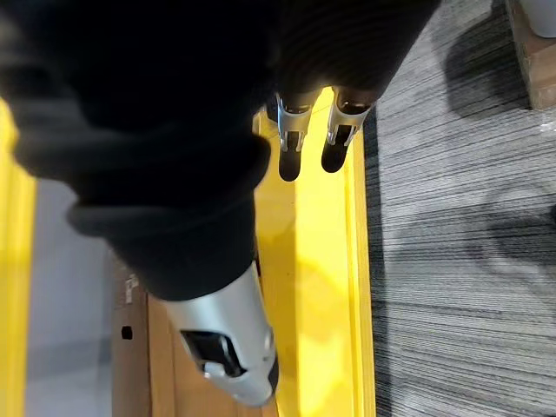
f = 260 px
depth at pixel (497, 75) = 46.4 cm
depth at pixel (190, 224) = 6.1 cm
depth at pixel (530, 291) = 41.0 cm
